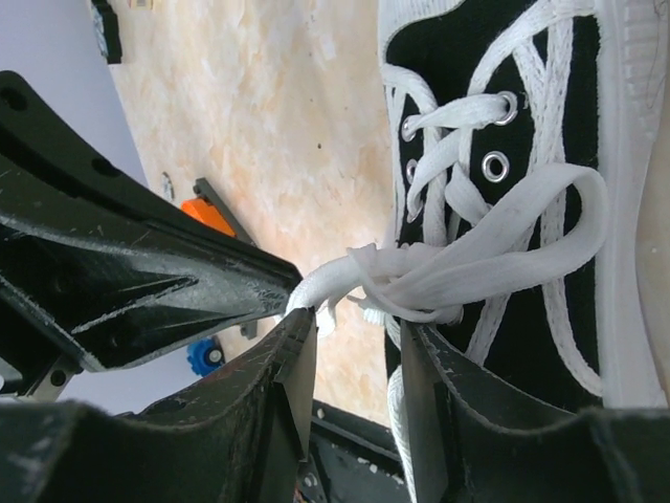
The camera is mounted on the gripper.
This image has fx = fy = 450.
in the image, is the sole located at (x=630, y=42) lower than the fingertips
nope
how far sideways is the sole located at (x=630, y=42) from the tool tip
right by 7.0cm
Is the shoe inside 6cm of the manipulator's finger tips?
nope
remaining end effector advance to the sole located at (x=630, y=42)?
3.2cm
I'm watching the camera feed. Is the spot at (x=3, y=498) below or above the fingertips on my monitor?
below
